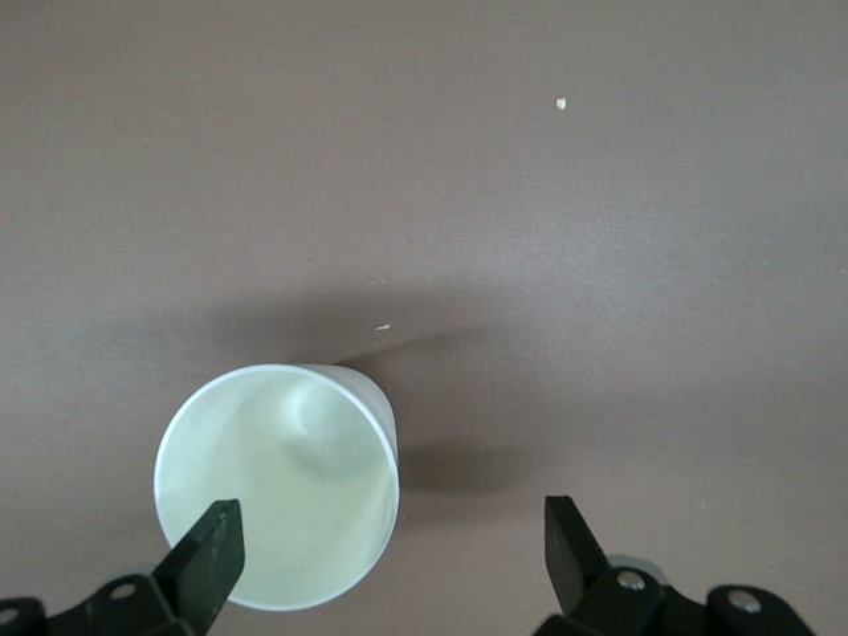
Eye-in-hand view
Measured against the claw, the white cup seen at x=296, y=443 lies left.
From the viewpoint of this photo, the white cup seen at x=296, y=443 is 238 millimeters away.
